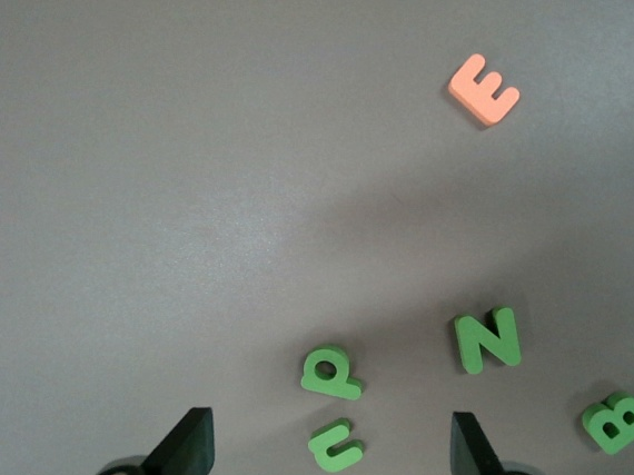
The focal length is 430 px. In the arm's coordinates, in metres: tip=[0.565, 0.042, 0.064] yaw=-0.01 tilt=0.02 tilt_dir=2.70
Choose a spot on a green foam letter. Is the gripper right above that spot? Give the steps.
Green foam letter: pixel (475, 336)
Spot straight below the gripper: (342, 380)
Error right in the image ≈ 0.070 m
Error up in the image ≈ 0.023 m
Image right, in the arm's axes = (cos(yaw), sin(yaw)) = (cos(-0.01), sin(-0.01)) = (1.000, -0.010)
Image up, in the arm's axes = (-sin(yaw), cos(yaw)) = (0.010, 1.000)
Move = error right × image right + error up × image up = 0.070 × (1.000, -0.010) + 0.023 × (0.010, 1.000) = (0.070, 0.022) m
New position = tip + move = (0.565, 0.042) + (0.070, 0.022) = (0.635, 0.064) m
Length of the move = √(0.070² + 0.022²) = 0.073 m
Lined up (within 0.02 m)? 0.073 ≥ 0.02, so no
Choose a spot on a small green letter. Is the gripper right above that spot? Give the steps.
Small green letter: pixel (614, 423)
Spot straight below the gripper: (342, 380)
Error right in the image ≈ 0.144 m
Error up in the image ≈ -0.027 m
Image right, in the arm's axes = (cos(yaw), sin(yaw)) = (cos(-0.01), sin(-0.01)) = (1.000, -0.010)
Image up, in the arm's axes = (-sin(yaw), cos(yaw)) = (0.010, 1.000)
Move = error right × image right + error up × image up = 0.144 × (1.000, -0.010) + (-0.027) × (0.010, 1.000) = (0.144, -0.028) m
New position = tip + move = (0.565, 0.042) + (0.144, -0.028) = (0.709, 0.014) m
Length of the move = √(0.144² + (-0.028)²) = 0.147 m
Lined up (within 0.02 m)? 0.147 ≥ 0.02, so no
